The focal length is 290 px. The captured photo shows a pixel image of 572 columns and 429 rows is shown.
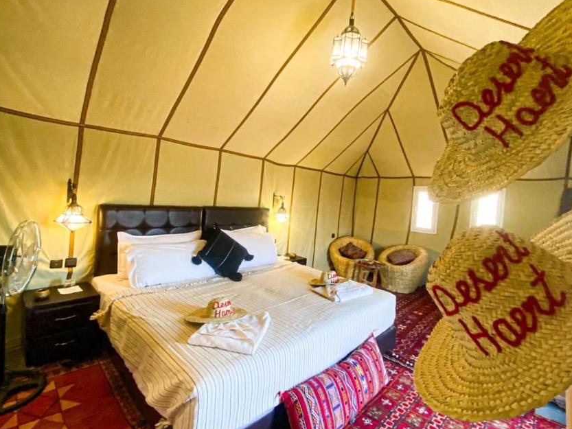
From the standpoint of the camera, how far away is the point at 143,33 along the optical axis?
7.27 ft

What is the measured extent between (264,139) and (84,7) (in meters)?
2.20

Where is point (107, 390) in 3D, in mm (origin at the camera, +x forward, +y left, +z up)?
(2307, 1338, -1323)

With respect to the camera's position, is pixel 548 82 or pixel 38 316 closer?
pixel 548 82

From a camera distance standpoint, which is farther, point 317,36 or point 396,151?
point 396,151

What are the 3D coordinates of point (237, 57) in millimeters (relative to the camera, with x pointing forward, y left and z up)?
(2604, 432, 1434)

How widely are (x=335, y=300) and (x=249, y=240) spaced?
1.44 metres

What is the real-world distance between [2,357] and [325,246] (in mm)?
4476

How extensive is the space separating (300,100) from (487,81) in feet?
10.6

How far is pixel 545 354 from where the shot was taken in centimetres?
30

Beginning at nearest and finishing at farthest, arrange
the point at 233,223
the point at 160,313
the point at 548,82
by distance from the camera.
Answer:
the point at 548,82, the point at 160,313, the point at 233,223

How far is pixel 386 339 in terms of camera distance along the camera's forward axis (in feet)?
8.98

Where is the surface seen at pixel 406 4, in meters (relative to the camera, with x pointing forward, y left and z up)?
(2.29, -1.01, 1.75)

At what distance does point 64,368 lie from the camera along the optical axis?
99.4 inches

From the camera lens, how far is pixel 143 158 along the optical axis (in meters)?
3.15

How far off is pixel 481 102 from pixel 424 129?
4.45 m

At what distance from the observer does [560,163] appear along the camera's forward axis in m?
3.76

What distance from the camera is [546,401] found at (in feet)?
0.75

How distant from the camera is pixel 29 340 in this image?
2.35 meters

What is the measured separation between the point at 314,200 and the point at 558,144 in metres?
5.00

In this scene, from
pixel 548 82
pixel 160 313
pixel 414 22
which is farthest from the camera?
pixel 414 22

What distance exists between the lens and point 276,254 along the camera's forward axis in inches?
147

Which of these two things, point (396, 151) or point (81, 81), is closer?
point (81, 81)
